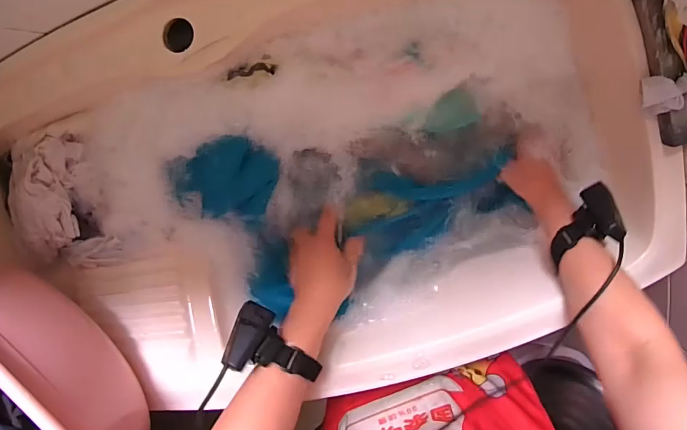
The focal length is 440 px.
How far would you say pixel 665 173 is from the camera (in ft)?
1.323

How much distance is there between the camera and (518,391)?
1.804 ft

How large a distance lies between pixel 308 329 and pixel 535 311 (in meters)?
0.252

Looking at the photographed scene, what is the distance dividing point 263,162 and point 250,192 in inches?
1.58

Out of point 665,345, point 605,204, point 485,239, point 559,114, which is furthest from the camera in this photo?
point 485,239

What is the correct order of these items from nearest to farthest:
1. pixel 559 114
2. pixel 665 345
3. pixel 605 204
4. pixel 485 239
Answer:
pixel 665 345, pixel 605 204, pixel 559 114, pixel 485 239

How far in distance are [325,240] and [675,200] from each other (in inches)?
16.72

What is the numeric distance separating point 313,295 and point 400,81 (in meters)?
0.255

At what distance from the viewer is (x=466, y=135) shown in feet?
1.670

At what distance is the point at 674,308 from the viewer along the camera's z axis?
52.4 cm

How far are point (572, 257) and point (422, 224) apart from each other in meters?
0.193

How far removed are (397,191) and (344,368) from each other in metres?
0.222

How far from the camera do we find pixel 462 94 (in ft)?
1.678

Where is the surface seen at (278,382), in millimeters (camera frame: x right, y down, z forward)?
(-62, 163, 397)

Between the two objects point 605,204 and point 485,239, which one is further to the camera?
point 485,239

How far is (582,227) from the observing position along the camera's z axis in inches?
16.42

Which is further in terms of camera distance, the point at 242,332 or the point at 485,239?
the point at 485,239

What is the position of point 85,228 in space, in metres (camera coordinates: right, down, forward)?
(-0.345, 0.037, 0.519)

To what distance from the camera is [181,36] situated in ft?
1.232

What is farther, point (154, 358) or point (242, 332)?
point (154, 358)

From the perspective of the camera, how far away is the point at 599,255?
0.403 meters

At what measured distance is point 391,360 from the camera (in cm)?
48.1

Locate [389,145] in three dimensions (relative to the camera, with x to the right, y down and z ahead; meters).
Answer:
(0.055, -0.083, 0.516)
